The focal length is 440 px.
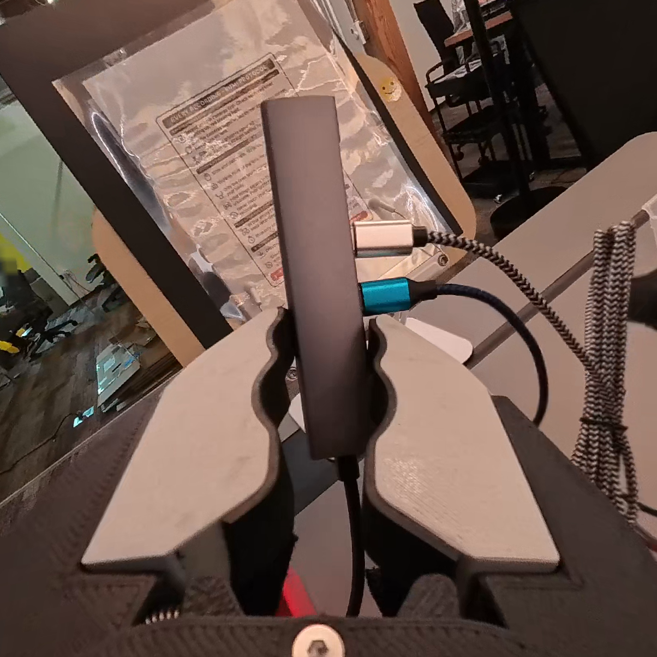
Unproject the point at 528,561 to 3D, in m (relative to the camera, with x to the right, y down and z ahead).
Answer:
(0.029, 0.034, 0.061)

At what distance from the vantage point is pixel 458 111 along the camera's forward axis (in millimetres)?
3643

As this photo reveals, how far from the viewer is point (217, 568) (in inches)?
2.55

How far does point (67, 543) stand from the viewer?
6.5 cm

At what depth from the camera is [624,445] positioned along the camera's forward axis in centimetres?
20.6

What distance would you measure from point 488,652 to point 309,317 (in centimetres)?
8.9

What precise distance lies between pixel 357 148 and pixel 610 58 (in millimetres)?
825

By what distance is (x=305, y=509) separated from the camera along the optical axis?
1.490 ft

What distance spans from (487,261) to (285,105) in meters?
0.617

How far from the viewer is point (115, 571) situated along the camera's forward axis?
0.061m

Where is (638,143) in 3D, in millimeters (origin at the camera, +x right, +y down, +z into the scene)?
(531, -312, 761)

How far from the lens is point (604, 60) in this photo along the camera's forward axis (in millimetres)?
924

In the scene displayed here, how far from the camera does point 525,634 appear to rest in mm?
53

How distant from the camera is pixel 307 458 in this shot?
515 mm

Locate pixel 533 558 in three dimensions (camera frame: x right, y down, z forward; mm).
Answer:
(30, 33, 62)

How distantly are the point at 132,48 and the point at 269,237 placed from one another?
19.2 cm
